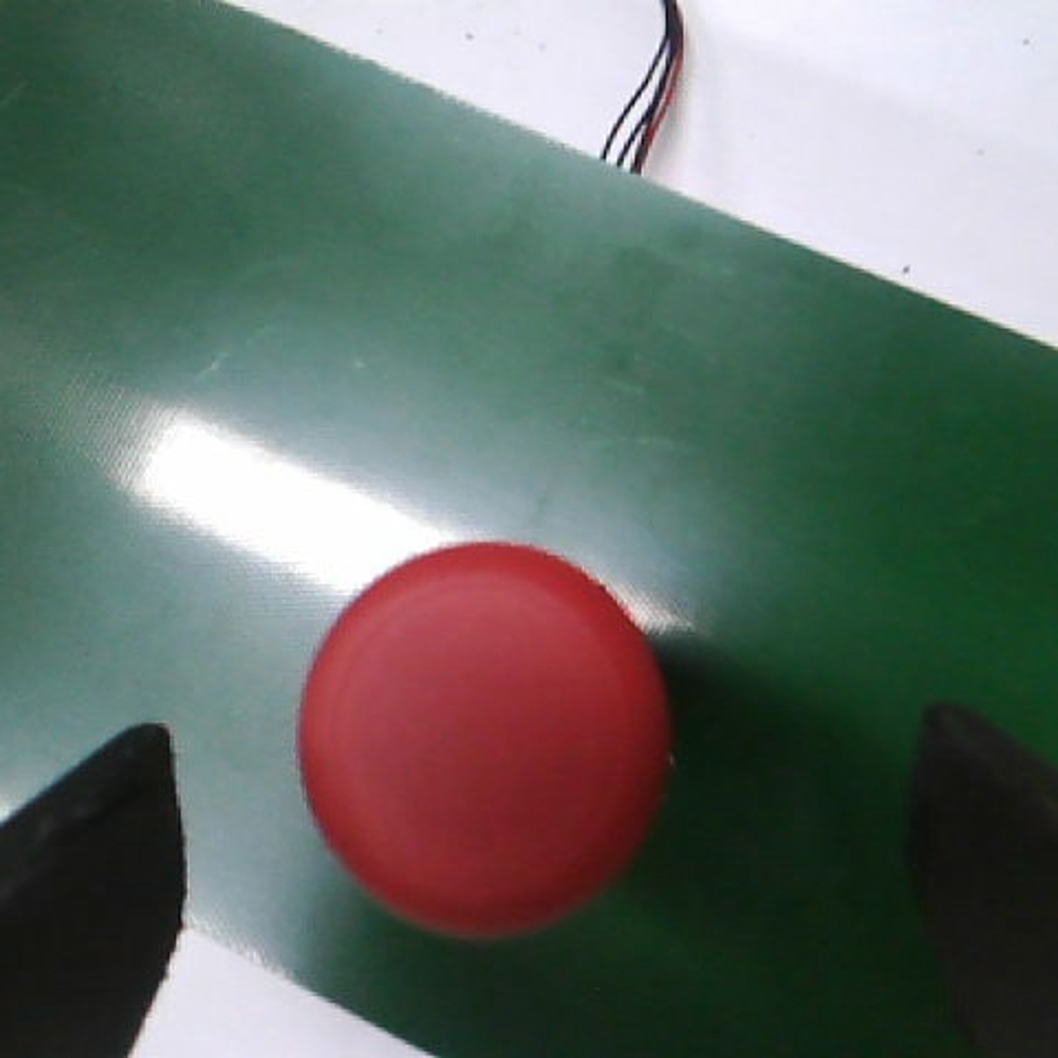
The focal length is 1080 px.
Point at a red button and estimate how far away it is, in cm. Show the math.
Pixel: (486, 732)
Endpoints: (351, 605), (618, 871)
Size in the image = √((618 - 351)² + (871 - 605)²) = 377 px
Real size ≈ 3.8 cm
Depth = focal length · real size / size in the image = 1080 · 3.8 / 377 = 10.9 cm
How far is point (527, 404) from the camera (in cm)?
18.8
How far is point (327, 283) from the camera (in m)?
0.194
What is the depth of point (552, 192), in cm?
19.3
